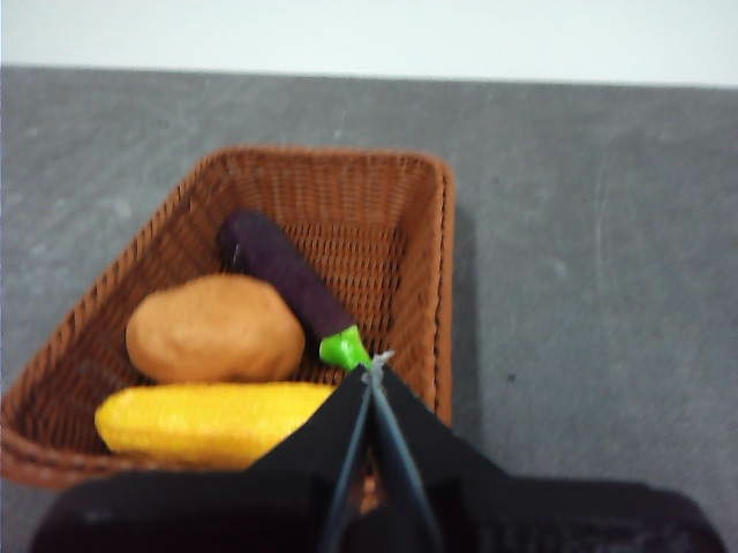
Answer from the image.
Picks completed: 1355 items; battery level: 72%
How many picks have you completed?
1355 items
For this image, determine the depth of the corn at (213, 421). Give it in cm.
~23.7 centimetres
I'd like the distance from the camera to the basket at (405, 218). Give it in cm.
~40.6 centimetres
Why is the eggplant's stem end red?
The eggplant's stem end is actually bright green, not red.
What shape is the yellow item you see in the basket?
It is long and rounded, like a thick cylinder with a tapered end.
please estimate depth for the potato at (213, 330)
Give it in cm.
~25.8 centimetres
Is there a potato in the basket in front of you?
Yes, there is a potato in the basket.
